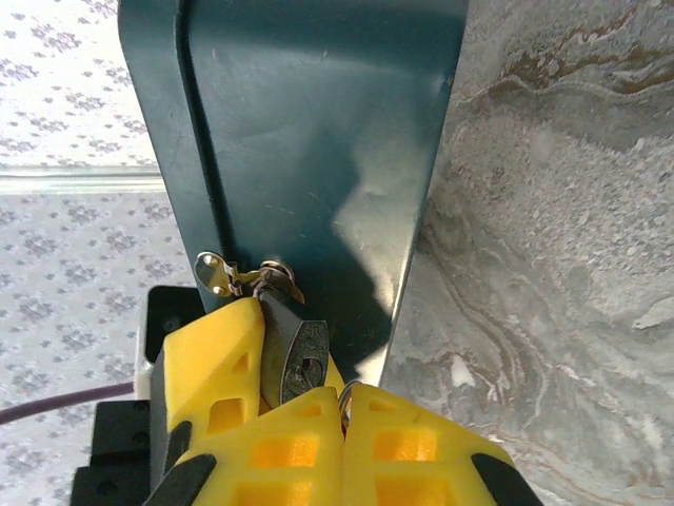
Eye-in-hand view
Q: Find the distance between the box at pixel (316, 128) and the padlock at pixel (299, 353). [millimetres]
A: A string stretched from the box at pixel (316, 128) to the padlock at pixel (299, 353) would measure 58 millimetres.
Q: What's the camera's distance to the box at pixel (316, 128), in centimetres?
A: The box at pixel (316, 128) sits 9.5 centimetres from the camera.
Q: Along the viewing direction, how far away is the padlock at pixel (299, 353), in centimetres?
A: The camera sees the padlock at pixel (299, 353) at a depth of 11.1 centimetres.
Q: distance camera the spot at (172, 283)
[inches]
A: Looking through the camera, the spot at (172, 283) is about 29.5 inches away.
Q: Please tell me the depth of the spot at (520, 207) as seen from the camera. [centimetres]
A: From where the picture was taken, the spot at (520, 207) is about 17.5 centimetres away.
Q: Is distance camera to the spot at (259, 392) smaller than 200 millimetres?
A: Yes
